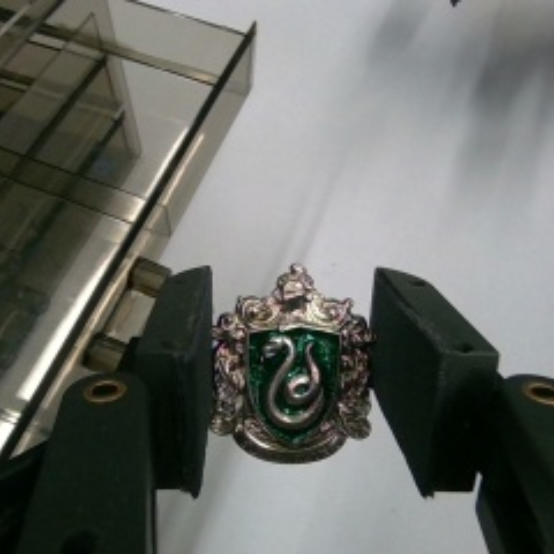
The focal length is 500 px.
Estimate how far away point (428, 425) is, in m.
0.07
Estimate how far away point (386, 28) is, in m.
0.34
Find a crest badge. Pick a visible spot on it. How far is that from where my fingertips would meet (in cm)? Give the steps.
Where the fingertips would meet: pixel (292, 310), depth ≈ 11.4 cm
Crest badge: pixel (292, 338), depth ≈ 8.5 cm
Forward = object depth - fingertip depth = 8.5 - 11.4 = -2.9 cm
Right of the fingertips ≈ -0.2 cm
Down from the fingertips ≈ 0.3 cm
Total distance = √(forward² + right² + down²) = √((-2.9)² + (-0.2)² + 0.3²) = 2.9 cm
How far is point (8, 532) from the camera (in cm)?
6.1
